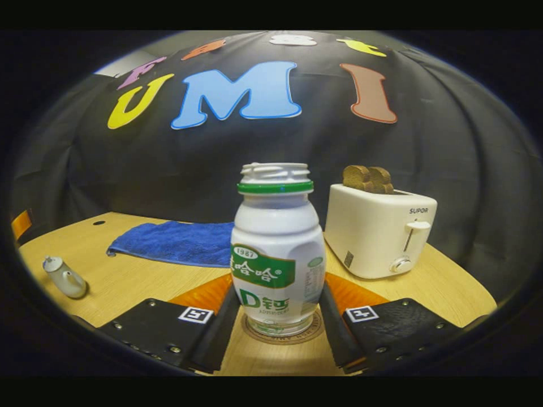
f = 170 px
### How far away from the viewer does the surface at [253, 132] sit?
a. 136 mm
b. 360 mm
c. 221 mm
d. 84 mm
b. 360 mm

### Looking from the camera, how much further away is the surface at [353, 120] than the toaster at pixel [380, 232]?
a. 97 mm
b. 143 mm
b. 143 mm

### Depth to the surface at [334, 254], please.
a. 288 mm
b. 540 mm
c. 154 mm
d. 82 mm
a. 288 mm

